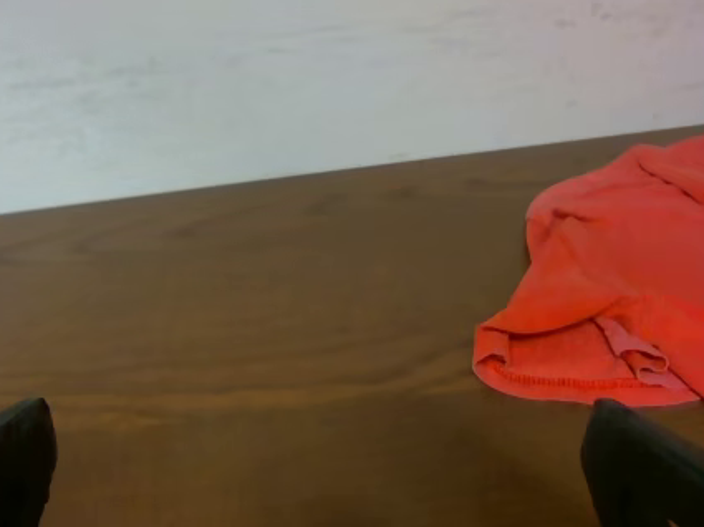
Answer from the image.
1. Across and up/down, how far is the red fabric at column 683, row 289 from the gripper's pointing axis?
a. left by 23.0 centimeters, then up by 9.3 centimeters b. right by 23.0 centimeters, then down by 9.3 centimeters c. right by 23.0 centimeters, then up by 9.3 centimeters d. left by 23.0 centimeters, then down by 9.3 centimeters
b
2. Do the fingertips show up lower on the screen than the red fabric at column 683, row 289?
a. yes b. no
a
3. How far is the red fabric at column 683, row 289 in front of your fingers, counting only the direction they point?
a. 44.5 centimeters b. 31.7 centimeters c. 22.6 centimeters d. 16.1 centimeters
c
